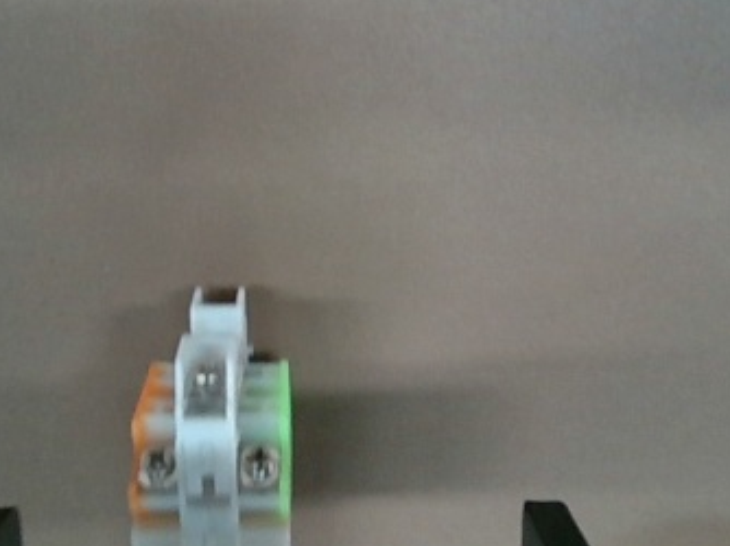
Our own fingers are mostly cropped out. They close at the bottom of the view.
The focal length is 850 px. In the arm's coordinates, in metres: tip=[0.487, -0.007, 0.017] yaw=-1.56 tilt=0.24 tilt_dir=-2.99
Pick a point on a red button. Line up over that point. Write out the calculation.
Red button: at (210, 514)
Spot straight below the gripper: (277, 523)
Error right in the picture ≈ -0.012 m
Error up in the picture ≈ 0.006 m
Picture right, in the arm's axes = (cos(yaw), sin(yaw)) = (cos(-1.56), sin(-1.56)) = (0.011, -1.000)
Picture up, in the arm's axes = (-sin(yaw), cos(yaw)) = (1.000, 0.011)
Move = error right * picture right + error up * picture up = -0.012 * (0.011, -1.000) + 0.006 * (1.000, 0.011) = (0.006, 0.012) m
New position = tip + move = (0.487, -0.007) + (0.006, 0.012) = (0.493, 0.005) m
Distance to move = sqrt(0.006^2 + 0.012^2) = 0.013 m
Lined up already (within 0.02 m)? 0.013 < 0.02, so yes
